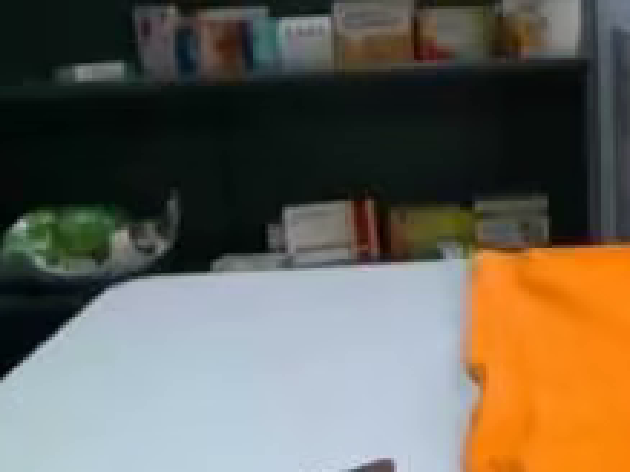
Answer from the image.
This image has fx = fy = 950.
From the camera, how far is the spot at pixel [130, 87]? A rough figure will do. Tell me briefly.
Maybe 179 cm.
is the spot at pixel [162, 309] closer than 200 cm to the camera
Yes.
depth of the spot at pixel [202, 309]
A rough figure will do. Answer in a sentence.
The depth is 64 cm.
